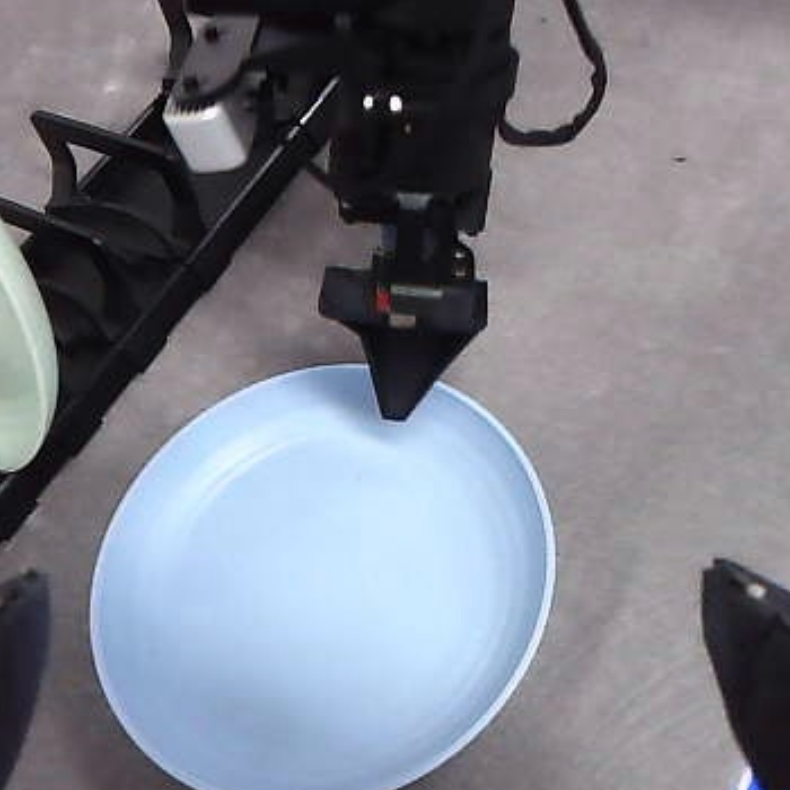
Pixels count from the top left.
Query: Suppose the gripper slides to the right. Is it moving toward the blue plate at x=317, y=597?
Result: no
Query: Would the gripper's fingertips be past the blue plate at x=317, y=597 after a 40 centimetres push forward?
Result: yes
